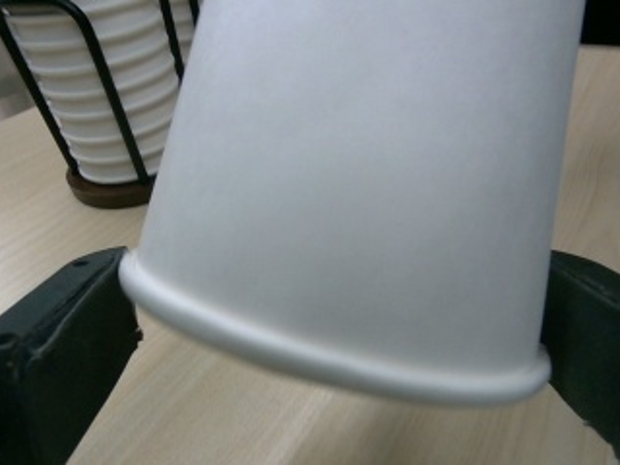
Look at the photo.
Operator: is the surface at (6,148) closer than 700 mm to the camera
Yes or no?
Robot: yes
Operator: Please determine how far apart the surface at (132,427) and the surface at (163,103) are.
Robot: Estimated: 192 mm.
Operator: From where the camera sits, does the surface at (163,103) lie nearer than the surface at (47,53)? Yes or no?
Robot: no
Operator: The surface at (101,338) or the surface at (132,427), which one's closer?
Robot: Should be the surface at (101,338).
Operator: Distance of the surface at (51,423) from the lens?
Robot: The depth is 63 mm.
